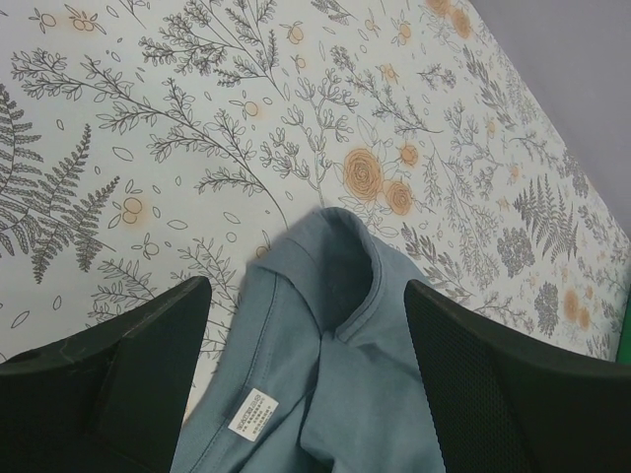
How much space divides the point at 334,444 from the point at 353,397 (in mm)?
32

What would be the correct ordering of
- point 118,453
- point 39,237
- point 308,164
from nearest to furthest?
1. point 118,453
2. point 39,237
3. point 308,164

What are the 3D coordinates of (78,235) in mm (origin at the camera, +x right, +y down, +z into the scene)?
(-110, -2, 184)

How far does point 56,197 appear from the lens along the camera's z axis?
0.590ft

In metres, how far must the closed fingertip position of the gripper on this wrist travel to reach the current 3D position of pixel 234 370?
0.099

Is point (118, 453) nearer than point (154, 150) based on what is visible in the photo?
Yes

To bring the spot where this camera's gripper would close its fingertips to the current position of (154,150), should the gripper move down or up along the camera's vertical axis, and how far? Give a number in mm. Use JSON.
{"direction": "up", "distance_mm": 66}

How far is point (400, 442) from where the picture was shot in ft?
0.939

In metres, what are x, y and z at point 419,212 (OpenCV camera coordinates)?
(0.093, -0.023, 0.321)

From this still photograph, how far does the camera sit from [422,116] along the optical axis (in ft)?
1.085

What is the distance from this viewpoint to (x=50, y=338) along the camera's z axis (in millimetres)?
176

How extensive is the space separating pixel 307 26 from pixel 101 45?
0.450 ft

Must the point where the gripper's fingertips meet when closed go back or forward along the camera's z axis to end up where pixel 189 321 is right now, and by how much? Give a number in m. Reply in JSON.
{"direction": "back", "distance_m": 0.023}

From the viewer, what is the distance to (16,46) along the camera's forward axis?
174mm

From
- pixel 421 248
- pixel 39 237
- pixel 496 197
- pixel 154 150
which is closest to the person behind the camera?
pixel 39 237

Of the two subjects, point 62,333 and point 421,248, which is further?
point 421,248

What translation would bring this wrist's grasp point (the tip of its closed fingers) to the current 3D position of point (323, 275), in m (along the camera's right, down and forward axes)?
(0.012, 0.005, 0.103)

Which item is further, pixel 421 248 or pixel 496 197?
pixel 496 197

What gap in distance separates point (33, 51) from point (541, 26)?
454mm

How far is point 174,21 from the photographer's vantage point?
0.707ft

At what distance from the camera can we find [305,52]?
10.42 inches

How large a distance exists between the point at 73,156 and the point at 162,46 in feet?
0.257

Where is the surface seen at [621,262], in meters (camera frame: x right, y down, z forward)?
(0.468, 0.034, 0.569)

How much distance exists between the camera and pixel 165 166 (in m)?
0.208

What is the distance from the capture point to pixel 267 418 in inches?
8.58

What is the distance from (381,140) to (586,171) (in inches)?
15.12

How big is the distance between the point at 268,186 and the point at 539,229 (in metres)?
0.347
